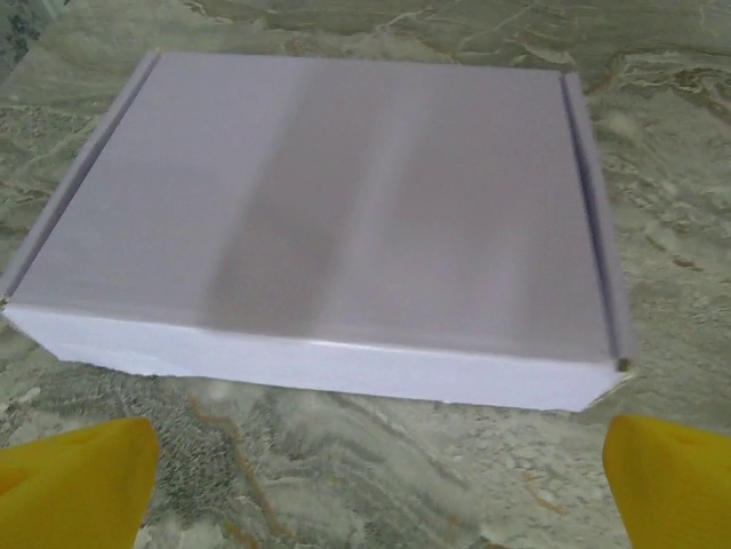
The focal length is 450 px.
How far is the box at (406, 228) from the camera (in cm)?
16.0
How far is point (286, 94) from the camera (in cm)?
19.4
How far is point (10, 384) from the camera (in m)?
0.17
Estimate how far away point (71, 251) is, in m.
0.15
